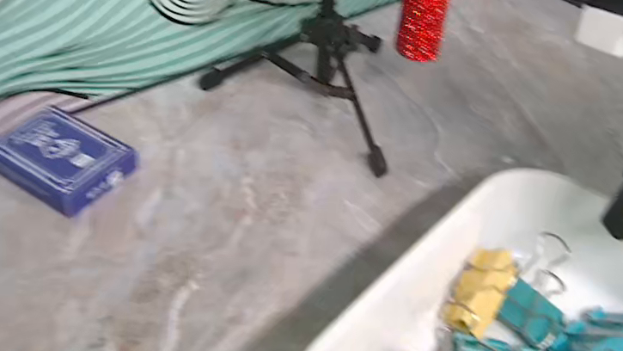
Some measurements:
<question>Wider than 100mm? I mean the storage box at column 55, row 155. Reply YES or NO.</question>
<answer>NO</answer>
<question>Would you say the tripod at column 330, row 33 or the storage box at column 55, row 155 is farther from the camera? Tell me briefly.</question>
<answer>the tripod</answer>
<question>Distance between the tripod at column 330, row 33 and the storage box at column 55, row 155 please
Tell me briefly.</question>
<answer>I get 222mm.</answer>
